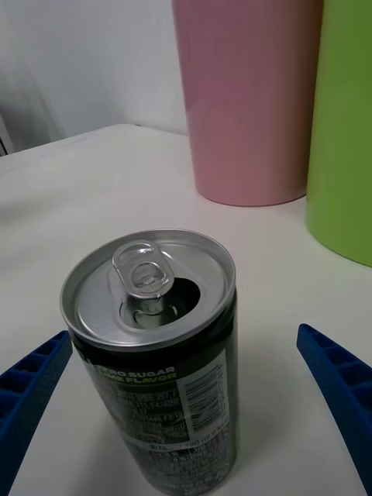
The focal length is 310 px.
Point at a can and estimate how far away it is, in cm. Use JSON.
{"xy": [159, 333], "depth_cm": 7.6}
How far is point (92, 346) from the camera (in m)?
0.077
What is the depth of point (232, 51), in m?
0.252
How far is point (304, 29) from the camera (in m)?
0.238
